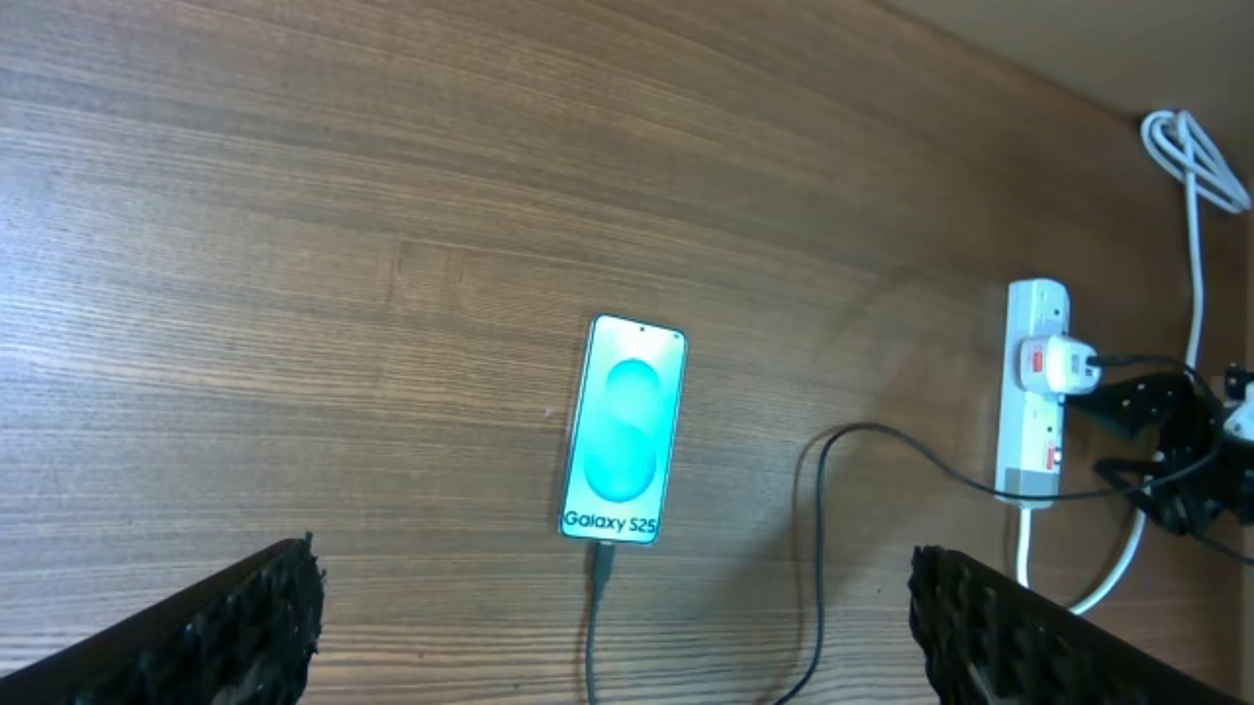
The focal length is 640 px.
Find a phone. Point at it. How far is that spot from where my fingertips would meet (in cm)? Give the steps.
Where the fingertips would meet: pixel (622, 578), depth ≈ 9.5 cm
Phone: pixel (637, 351), depth ≈ 42.5 cm
Ahead = object depth - fingertip depth = 42.5 - 9.5 = 33.0 cm
Right of the fingertips ≈ 0.7 cm
Down from the fingertips ≈ -3.6 cm
Total distance = sqrt(ahead^2 + right^2 + down^2) = sqrt(33.0^2 + 0.7^2 + (-3.6)^2) = 33.2 cm
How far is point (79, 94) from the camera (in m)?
0.318
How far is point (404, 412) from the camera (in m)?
0.373
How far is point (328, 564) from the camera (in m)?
0.353
